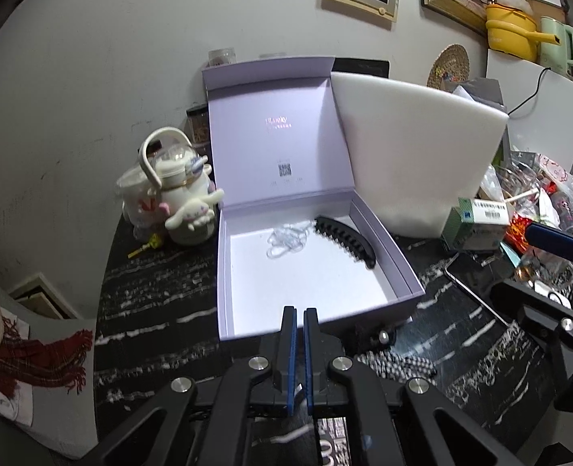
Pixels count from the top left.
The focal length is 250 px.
Where along the depth axis is point (343, 143), counting from the camera? No need to be exact. ~396mm.
Where along the depth axis is point (426, 138), counting from the camera? No need to be exact. ~286mm.
Where along the depth axis is point (376, 292), counting from the camera? No need to be exact. ~306mm.
Where along the depth axis is point (367, 241), counting from the camera? No need to be exact. ~356mm.
Where along the depth axis is point (355, 239), counting from the camera? No need to be exact. ~362mm.
Where along the depth axis is point (230, 317), counting from the camera? No need to be exact. ~277mm.
What's the 3D distance point (426, 138) to point (343, 143)? No need to be exact. ~147mm.
Work out how far point (436, 72) is from the camera's viewpoint. No need to be exact. ~461mm.
